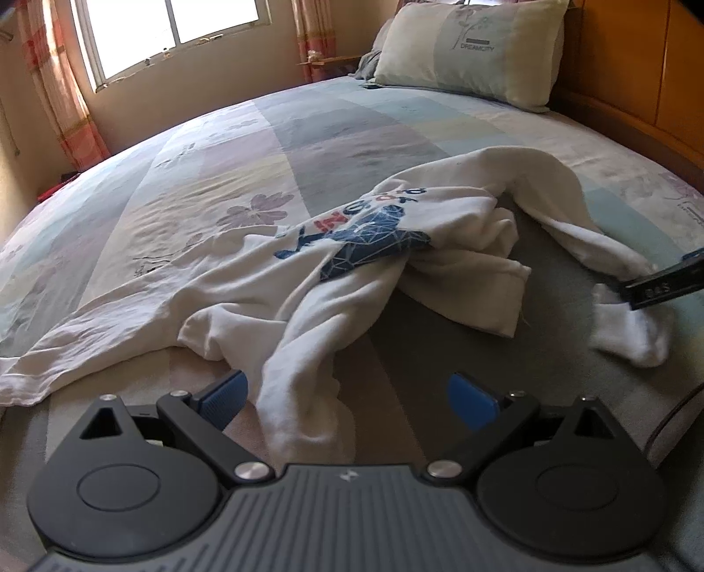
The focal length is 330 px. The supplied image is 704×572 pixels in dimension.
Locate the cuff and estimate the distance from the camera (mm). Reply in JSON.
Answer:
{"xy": [629, 339], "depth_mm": 196}

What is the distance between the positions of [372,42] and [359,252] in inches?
100.94

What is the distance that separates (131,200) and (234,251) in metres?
0.42

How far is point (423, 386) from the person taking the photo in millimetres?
219

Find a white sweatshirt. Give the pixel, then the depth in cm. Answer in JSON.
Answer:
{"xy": [247, 281], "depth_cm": 26.8}

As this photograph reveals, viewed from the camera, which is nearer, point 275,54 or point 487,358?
point 487,358

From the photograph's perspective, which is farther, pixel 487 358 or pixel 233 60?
pixel 233 60

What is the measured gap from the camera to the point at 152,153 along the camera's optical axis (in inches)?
34.25

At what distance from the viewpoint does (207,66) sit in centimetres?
180.2

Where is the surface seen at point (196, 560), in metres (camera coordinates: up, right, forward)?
(-0.041, -0.024, 0.034)

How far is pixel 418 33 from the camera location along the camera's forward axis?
77.1cm

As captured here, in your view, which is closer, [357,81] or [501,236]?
[501,236]

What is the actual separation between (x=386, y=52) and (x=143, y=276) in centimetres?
108.1

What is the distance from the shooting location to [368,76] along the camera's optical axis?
1120 millimetres

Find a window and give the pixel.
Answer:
(167, 26)

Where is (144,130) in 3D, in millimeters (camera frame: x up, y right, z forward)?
(1272, -1558, 1912)

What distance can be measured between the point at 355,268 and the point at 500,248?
13.6 centimetres

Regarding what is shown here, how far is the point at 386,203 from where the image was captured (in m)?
0.27

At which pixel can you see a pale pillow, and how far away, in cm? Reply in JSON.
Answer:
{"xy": [471, 48], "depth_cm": 65.2}

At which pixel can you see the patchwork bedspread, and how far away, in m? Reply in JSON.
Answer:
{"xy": [219, 145], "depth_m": 0.710}

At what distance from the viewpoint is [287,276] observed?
9.86 inches

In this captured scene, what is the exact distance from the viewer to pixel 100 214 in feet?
1.87
